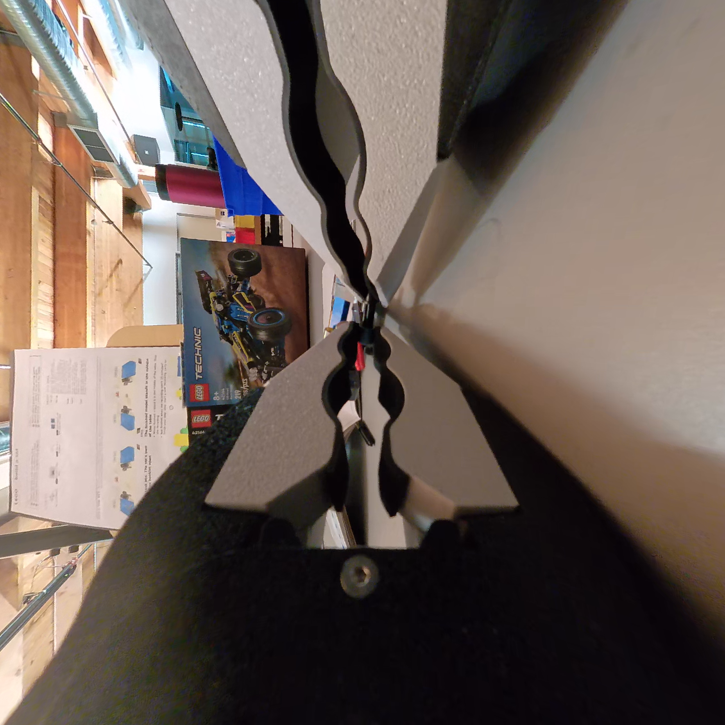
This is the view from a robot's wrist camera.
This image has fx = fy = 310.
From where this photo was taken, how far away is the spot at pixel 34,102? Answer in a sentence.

It's roughly 12 ft from the lens.

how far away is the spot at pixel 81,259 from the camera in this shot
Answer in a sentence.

It's roughly 15 ft from the lens.

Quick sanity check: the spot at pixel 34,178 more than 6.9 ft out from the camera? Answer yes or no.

yes

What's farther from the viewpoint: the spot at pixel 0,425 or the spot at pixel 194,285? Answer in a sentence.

The spot at pixel 0,425 is more distant.

